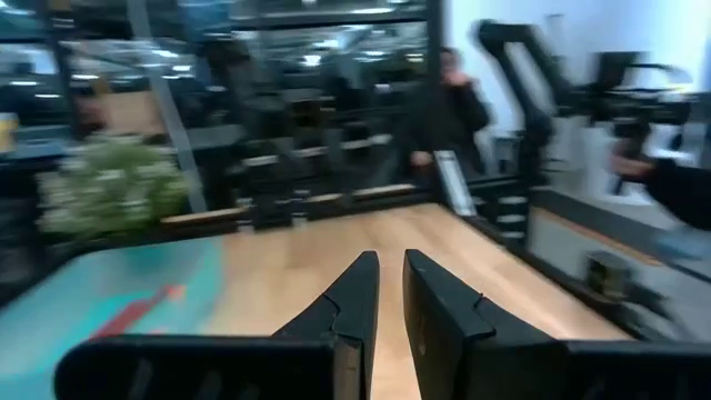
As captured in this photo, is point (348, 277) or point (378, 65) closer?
point (348, 277)

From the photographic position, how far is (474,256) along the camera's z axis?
21.09 inches

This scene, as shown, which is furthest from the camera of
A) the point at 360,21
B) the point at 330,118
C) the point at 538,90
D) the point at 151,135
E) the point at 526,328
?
the point at 360,21

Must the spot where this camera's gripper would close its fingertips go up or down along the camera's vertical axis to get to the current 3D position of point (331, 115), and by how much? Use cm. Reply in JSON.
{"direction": "up", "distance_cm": 15.2}

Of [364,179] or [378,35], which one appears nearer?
[364,179]

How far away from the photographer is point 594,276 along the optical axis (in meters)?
0.395

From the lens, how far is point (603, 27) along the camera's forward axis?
1995 millimetres

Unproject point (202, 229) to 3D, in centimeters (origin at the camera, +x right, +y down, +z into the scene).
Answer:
(-31.0, 5.1, 71.2)

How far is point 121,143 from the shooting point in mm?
519

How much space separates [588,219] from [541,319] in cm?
268.0

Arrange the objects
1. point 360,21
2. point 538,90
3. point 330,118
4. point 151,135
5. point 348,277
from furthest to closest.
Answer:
point 360,21
point 151,135
point 538,90
point 330,118
point 348,277

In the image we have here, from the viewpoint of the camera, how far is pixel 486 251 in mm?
544

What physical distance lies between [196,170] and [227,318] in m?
0.716

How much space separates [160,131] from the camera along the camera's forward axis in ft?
3.914

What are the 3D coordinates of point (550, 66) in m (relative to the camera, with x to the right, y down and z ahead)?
(0.413, -0.297, 0.770)

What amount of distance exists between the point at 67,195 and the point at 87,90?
752mm

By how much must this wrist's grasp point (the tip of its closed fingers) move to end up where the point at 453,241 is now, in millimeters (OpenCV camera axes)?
(145, 43, 479)

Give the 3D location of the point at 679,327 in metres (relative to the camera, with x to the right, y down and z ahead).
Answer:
(0.298, 0.115, 0.332)

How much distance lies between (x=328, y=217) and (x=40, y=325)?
1.545 feet

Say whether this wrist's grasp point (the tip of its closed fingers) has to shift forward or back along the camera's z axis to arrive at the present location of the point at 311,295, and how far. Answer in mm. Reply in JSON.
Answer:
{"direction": "forward", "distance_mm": 363}

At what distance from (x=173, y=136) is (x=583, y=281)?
43.08 inches

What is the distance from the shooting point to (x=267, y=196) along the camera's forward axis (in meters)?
0.742

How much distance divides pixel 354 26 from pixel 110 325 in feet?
11.016

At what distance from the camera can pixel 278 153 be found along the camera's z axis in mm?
508

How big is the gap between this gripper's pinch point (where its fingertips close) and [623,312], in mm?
382

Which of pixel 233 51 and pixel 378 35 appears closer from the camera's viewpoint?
pixel 233 51

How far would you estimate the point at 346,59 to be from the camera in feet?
10.911
